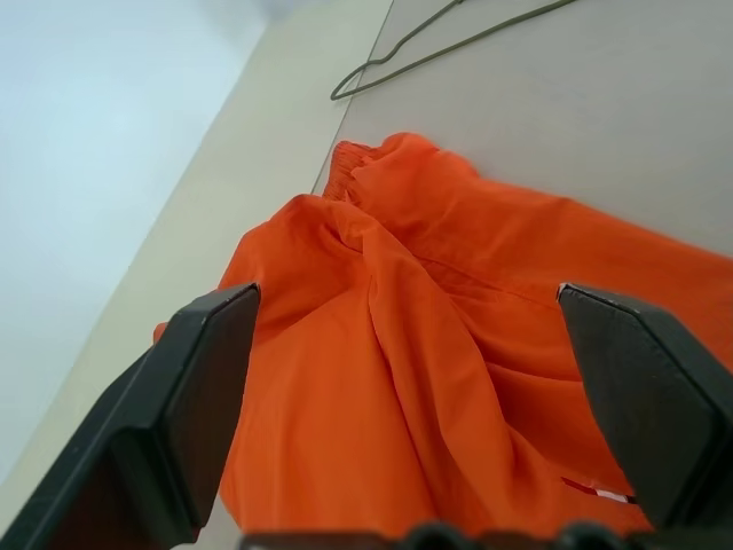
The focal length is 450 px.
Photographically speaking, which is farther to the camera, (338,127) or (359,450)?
(338,127)

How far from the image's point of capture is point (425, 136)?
352 mm

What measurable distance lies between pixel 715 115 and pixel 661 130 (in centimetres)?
2.2

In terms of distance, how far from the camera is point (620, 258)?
0.194m

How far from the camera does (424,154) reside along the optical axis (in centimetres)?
31.0

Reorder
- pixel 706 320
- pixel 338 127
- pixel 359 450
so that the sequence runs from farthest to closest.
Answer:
pixel 338 127 > pixel 359 450 > pixel 706 320

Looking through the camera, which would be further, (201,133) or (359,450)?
(201,133)

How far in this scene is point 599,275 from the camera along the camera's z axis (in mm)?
198

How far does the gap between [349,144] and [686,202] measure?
237mm

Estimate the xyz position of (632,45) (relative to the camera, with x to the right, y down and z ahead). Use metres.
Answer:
(0.159, -0.139, 0.265)

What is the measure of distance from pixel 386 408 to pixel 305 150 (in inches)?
13.63

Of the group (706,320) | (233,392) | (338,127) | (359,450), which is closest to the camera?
(233,392)

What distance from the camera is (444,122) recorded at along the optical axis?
1.131ft

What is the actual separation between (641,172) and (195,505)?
23.6cm

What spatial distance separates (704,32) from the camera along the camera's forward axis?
237mm

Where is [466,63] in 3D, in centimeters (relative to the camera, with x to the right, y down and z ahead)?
(8.2, -17.5, 36.7)

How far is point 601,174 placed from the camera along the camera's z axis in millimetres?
232

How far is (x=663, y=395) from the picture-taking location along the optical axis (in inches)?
2.71

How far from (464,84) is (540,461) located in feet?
0.956

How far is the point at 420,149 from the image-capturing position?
12.31 inches

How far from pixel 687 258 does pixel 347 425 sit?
0.162m

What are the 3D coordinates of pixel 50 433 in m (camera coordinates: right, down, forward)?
(-0.378, 0.187, 0.535)

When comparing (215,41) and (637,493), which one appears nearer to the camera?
(637,493)
